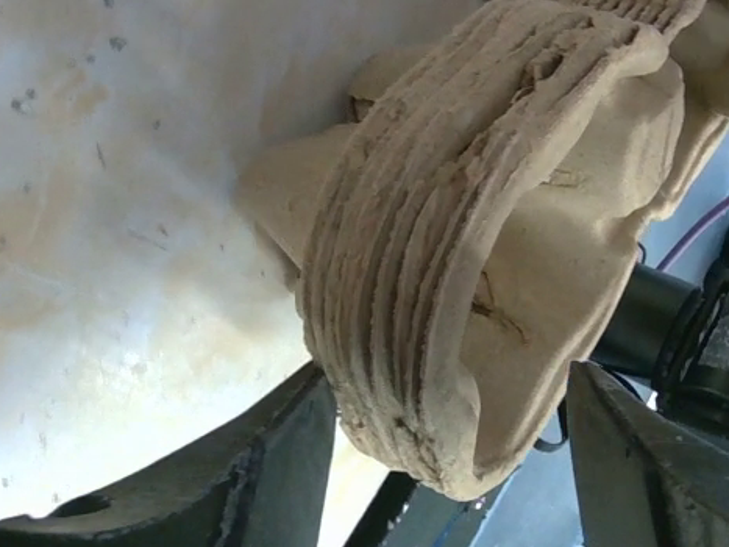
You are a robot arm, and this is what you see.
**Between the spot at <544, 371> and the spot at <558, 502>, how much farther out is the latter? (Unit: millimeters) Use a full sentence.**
Along the optical axis, the spot at <558, 502> is offset behind the spot at <544, 371> by 417 mm.

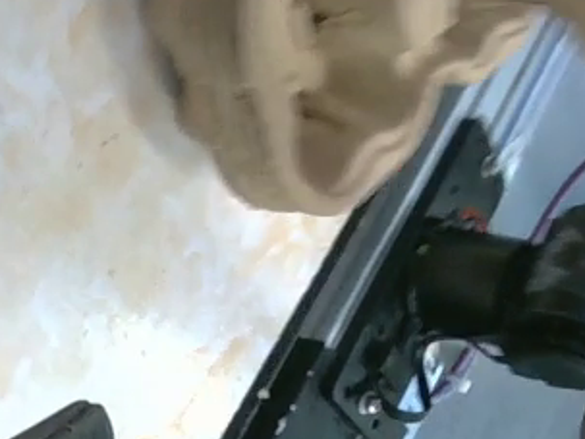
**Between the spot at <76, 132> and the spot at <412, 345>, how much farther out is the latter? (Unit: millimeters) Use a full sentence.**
Along the optical axis, the spot at <412, 345> is offset behind the spot at <76, 132> by 181 mm.

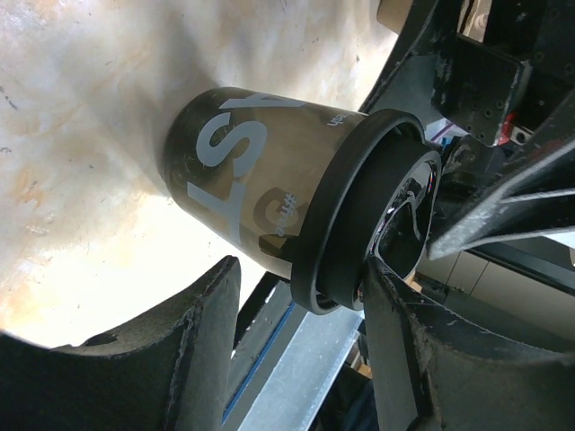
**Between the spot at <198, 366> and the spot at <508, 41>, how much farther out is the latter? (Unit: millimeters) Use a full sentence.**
Along the optical axis, the spot at <508, 41> is offset behind the spot at <198, 366> by 103 mm.

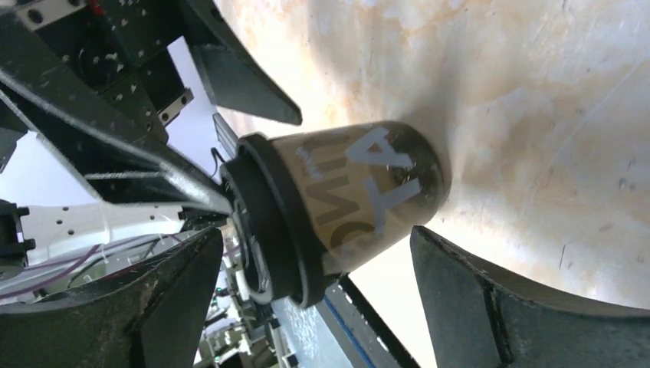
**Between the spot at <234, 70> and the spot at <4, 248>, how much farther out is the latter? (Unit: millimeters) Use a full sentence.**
Along the optical axis, the spot at <4, 248> is offset behind the spot at <234, 70> by 175 mm.

